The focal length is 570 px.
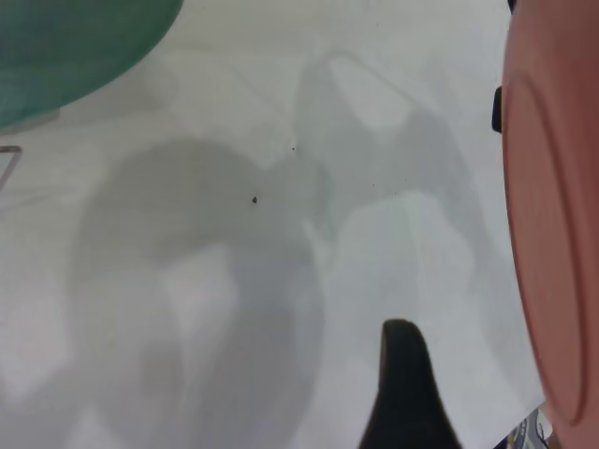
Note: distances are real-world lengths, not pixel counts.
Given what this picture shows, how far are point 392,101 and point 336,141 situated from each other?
4.6 centimetres

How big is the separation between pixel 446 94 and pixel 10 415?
0.814 ft

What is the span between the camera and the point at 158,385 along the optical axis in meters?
0.194

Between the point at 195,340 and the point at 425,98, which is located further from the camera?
the point at 425,98

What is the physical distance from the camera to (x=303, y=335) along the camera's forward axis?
9.07 inches

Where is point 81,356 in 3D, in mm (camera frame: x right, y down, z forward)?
(-71, 39, 182)

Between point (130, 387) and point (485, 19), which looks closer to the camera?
point (130, 387)

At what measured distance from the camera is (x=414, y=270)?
0.923 feet

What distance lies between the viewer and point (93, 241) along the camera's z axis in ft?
0.622

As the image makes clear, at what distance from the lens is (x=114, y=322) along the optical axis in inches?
7.45

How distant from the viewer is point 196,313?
0.205m

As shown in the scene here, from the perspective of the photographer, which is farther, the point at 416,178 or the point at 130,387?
the point at 416,178

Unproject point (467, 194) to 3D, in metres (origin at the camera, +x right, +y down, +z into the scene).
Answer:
(0.088, -0.021, 0.313)

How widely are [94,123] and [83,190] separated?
0.024 meters

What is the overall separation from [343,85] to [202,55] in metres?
0.070

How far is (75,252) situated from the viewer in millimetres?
186

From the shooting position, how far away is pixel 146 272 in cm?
19.8

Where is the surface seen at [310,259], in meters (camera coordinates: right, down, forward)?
(0.002, 0.012, 0.238)

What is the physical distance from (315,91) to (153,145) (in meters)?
0.082

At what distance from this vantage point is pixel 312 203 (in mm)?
243

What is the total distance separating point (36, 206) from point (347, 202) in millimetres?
127
